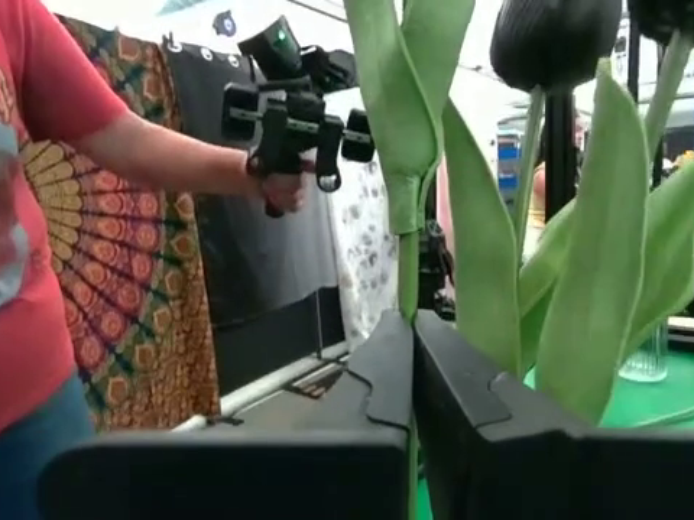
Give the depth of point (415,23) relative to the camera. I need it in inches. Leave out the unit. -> 4.0
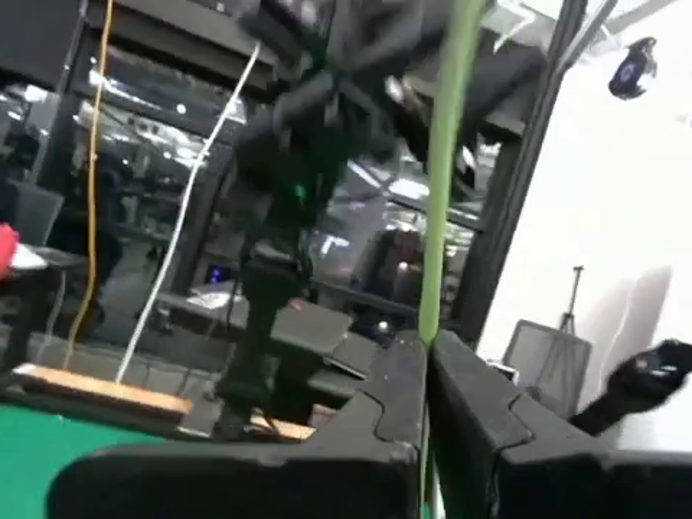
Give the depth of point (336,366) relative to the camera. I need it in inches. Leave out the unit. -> 48.4
